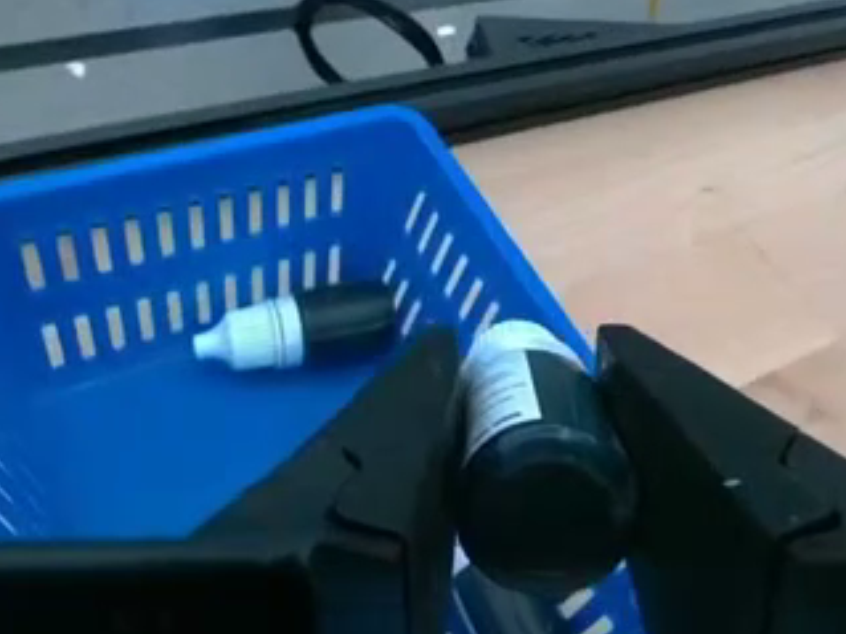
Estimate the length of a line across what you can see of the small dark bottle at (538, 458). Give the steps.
Real size ≈ 1.6 cm
Edge pixels: (464, 456), (626, 462)
Size in the image = √((626 - 464)² + (462 - 456)²) = 162 px
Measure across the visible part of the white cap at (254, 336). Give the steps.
Real size ≈ 2.5 cm
Edge pixels: (195, 345), (300, 330)
Size in the image = √((300 - 195)² + (345 - 330)²) = 106 px
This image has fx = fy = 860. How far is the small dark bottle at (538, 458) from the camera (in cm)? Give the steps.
Distance from the camera = focal length × real size / size in the image = 860 × 1.6 / 162 = 8.5 cm
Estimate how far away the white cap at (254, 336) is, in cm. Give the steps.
Distance from the camera = focal length × real size / size in the image = 860 × 2.5 / 106 = 20.3 cm
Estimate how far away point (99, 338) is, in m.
0.200
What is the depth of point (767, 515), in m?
0.062
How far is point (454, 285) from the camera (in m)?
0.199
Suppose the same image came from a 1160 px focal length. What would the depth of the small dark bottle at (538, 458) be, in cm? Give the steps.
Distance from the camera = focal length × real size / size in the image = 1160 × 1.6 / 162 = 11.5 cm
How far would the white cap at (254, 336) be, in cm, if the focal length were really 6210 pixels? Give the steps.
Distance from the camera = focal length × real size / size in the image = 6210 × 2.5 / 106 = 146.5 cm
